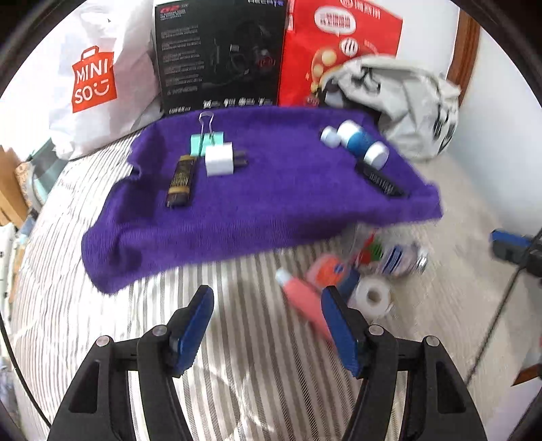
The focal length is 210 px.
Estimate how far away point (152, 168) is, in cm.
20.2
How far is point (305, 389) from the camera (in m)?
0.111
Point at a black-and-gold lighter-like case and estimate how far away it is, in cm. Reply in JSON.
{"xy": [181, 181], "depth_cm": 19.5}
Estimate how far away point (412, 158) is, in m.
0.294
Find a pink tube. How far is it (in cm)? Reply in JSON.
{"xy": [301, 302], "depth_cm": 14.0}
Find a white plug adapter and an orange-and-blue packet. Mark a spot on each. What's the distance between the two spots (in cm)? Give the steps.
White plug adapter: at (219, 159), depth ~ 19.8 cm
Orange-and-blue packet: at (327, 270), depth ~ 14.6 cm
Gap across the image ~ 13.8 cm
Depth gap = 19.8 - 14.6 = 5.2 cm
Straight-line distance = sqrt(gap across the image**2 + depth gap**2) = sqrt(13.8**2 + 5.2**2) = 14.7 cm
